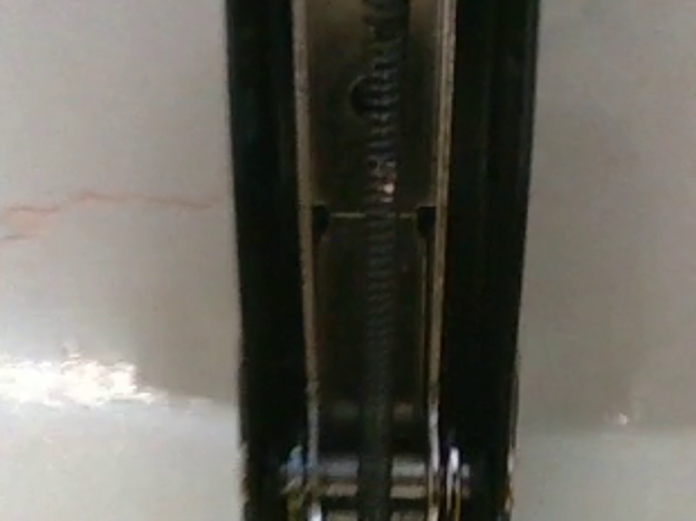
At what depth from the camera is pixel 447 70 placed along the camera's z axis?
2.82 inches

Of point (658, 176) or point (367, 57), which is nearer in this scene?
point (367, 57)

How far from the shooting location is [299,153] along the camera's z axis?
0.072m

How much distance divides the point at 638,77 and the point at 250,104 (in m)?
0.043

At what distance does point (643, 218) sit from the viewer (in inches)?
3.77

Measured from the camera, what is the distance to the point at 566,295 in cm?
10.0

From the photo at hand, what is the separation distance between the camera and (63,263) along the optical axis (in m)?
0.101

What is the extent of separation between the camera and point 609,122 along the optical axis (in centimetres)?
9.2

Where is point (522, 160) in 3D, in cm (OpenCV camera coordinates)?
(1.4, -0.8, 7.2)

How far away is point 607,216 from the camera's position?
0.314 feet

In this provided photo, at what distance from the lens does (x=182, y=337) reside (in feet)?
0.343

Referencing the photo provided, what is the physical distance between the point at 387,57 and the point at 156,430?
0.060 meters

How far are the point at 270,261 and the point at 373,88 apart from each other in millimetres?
17

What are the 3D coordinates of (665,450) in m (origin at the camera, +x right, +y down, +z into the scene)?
(0.039, 0.023, 0.107)

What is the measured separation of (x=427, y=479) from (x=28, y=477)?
6.0cm

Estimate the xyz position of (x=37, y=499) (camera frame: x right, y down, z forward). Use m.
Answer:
(-0.041, 0.031, 0.115)

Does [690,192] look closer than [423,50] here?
No

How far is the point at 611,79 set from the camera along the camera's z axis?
3.54 inches

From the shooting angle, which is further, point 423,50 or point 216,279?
point 216,279

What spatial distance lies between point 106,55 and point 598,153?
5.2 centimetres
